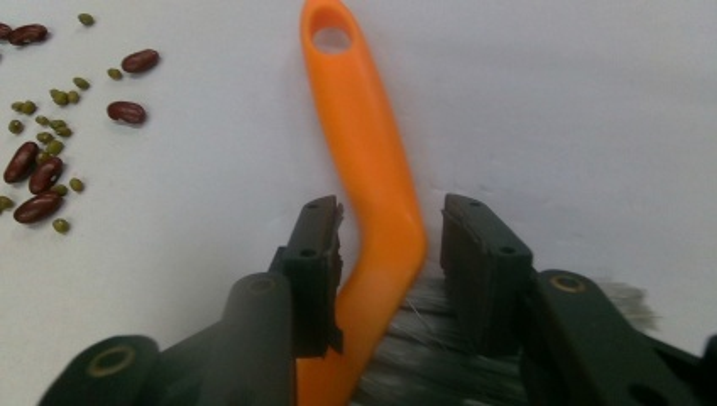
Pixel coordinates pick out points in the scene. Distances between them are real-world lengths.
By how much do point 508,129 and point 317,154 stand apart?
0.069 metres

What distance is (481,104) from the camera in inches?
5.35

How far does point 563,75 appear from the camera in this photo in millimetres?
138

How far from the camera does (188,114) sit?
0.144m

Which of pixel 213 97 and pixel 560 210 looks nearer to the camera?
pixel 560 210

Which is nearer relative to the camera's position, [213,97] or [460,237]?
[460,237]

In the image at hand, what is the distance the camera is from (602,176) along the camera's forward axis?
122mm

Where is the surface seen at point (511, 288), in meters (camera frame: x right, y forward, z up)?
(0.029, 0.069, -0.016)

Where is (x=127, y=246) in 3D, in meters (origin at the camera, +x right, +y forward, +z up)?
(-0.079, 0.126, -0.015)

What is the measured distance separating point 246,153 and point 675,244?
0.144 metres

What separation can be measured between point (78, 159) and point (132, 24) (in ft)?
0.225

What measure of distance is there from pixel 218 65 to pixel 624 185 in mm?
158

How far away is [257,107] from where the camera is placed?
14.3 centimetres

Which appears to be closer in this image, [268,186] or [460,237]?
[460,237]

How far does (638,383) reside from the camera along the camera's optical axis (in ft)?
0.151

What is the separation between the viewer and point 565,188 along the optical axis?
0.121 metres

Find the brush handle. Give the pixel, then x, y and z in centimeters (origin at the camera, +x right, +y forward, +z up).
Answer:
[372, 153], at (0.4, 9.8, 1.3)

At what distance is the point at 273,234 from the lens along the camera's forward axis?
12.3cm
